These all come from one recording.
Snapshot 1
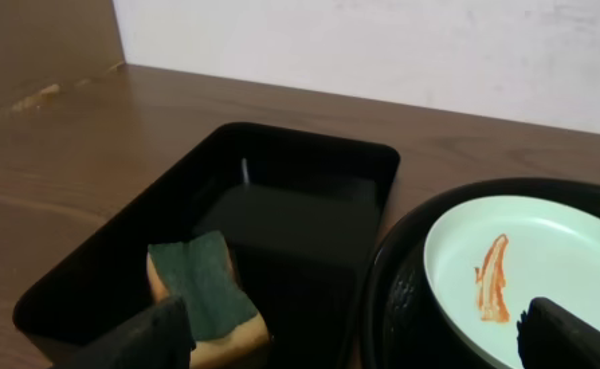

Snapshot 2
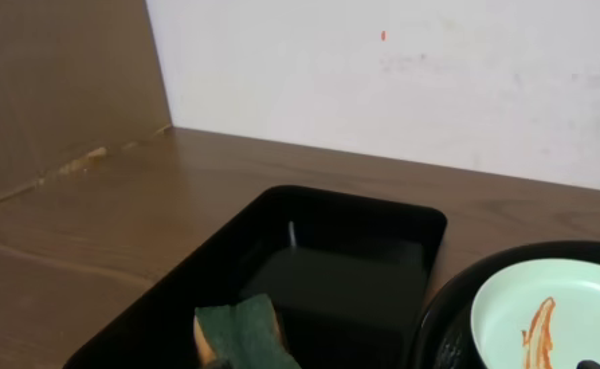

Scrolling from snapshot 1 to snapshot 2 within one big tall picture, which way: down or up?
up

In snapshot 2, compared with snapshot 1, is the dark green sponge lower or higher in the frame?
lower

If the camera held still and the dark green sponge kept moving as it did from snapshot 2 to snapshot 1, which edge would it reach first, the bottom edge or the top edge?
the top edge

